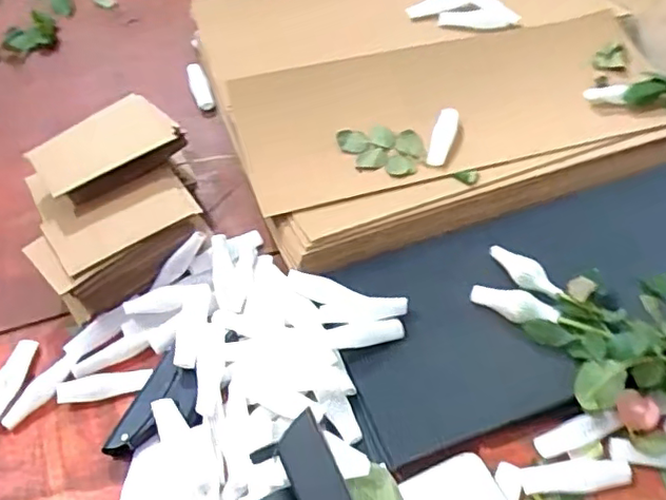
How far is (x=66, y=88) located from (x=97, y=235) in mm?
481

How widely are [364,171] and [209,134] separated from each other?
26.8 cm

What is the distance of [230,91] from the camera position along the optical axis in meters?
0.864

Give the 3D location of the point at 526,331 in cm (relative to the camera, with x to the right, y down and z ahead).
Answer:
(19.3, 8.2, 62.7)

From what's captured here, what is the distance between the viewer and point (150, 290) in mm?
663

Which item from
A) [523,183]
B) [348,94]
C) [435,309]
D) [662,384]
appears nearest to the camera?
[662,384]

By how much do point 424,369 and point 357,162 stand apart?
0.269 metres

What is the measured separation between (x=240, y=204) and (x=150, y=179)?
0.128m

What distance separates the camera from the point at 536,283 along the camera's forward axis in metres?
0.641

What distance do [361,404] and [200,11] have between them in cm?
74.5

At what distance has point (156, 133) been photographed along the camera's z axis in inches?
26.55

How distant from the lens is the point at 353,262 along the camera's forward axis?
26.30 inches

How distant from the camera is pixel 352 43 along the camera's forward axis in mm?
1131

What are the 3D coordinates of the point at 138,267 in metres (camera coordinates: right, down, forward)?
(-0.207, 0.018, 0.656)

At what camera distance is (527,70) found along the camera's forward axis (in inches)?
35.28

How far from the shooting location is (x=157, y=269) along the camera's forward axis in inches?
26.57

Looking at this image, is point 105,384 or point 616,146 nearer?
point 105,384

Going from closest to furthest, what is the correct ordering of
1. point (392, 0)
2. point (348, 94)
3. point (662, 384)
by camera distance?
point (662, 384), point (348, 94), point (392, 0)

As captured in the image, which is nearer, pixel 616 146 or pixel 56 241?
pixel 56 241

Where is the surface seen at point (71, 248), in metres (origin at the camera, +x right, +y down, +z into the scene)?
(-0.268, -0.002, 0.630)

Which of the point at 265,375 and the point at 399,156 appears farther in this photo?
the point at 399,156

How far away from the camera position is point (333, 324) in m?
0.623

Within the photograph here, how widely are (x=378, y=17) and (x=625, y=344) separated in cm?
74.5
